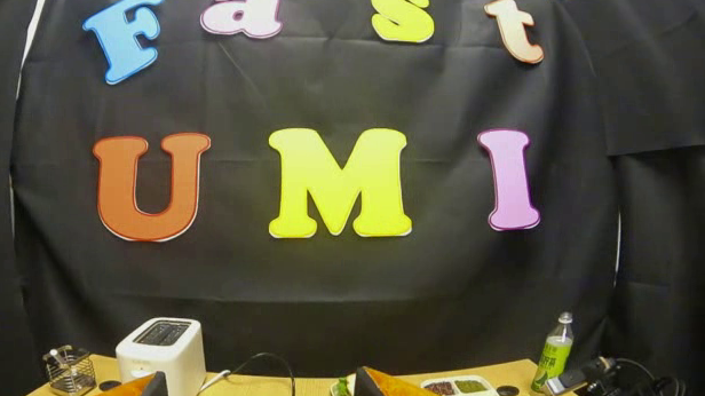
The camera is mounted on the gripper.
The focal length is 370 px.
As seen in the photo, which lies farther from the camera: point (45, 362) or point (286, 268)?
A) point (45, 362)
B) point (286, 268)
B
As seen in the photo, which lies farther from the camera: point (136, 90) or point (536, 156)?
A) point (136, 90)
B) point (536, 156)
B
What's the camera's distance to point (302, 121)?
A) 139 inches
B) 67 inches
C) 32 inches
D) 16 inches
C
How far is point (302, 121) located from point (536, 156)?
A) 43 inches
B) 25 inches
B
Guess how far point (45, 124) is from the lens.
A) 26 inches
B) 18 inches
A
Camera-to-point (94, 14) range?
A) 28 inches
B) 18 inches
A
